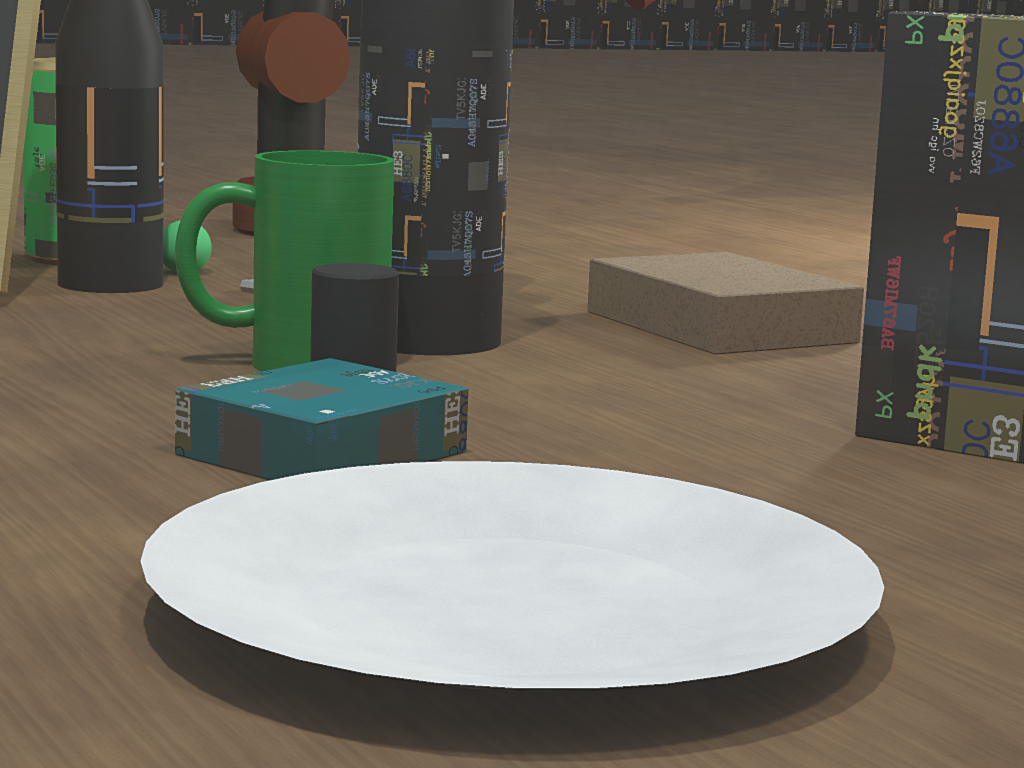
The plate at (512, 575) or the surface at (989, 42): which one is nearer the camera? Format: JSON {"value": "plate at (512, 575)"}
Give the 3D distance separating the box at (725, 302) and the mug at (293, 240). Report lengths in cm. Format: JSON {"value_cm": 23.4}
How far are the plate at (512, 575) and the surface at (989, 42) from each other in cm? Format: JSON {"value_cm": 32.0}
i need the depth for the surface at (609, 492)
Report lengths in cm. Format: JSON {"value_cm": 69.5}
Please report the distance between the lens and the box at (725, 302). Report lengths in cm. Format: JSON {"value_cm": 101.2}
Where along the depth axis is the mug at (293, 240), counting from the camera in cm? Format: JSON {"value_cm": 90.9}
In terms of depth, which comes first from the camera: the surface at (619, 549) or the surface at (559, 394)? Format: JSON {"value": "surface at (619, 549)"}
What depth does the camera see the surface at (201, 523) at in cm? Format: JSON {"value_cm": 63.2}
